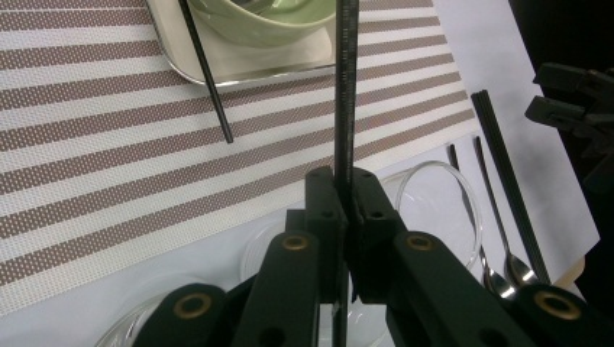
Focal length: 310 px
farther target (point x=107, y=78, the small tray at x=239, y=70): The small tray at x=239, y=70
point x=71, y=203 camera range: 177mm
straight-line distance point x=438, y=74 to the black chopstick at x=345, y=87: 300mm
